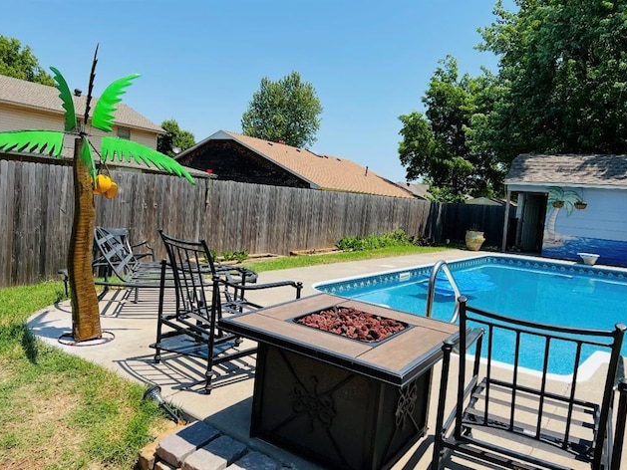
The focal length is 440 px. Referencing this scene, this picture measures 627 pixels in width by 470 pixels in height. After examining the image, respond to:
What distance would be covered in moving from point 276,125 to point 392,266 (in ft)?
110

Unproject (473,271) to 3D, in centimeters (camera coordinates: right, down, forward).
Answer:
(454, 103, 1231)

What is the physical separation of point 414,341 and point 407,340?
0.12 ft

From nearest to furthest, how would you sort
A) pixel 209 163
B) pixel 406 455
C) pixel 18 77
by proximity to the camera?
1. pixel 406 455
2. pixel 209 163
3. pixel 18 77

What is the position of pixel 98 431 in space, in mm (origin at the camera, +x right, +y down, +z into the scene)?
(-1226, 1121, 2479)

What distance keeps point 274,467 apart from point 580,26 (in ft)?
63.5

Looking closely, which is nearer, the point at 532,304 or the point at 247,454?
the point at 247,454

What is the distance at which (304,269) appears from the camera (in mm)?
9187

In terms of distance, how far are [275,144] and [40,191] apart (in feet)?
49.3

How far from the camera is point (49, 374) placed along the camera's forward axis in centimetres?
313

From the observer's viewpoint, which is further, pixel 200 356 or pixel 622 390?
pixel 200 356

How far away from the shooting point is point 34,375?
3094 mm

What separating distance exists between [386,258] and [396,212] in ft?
13.5

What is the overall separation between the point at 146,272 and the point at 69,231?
80.9 inches

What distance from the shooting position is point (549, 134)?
61.8 feet

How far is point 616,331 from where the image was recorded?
5.30 feet

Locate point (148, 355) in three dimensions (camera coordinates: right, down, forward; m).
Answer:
(-1.36, 0.99, 3.57)

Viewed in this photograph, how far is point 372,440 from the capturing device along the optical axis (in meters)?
2.02

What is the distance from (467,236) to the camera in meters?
15.8

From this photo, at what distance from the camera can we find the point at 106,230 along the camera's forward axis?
579cm

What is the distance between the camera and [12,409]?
2.66 metres

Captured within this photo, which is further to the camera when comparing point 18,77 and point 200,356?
point 18,77

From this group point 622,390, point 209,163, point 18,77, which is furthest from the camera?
point 18,77
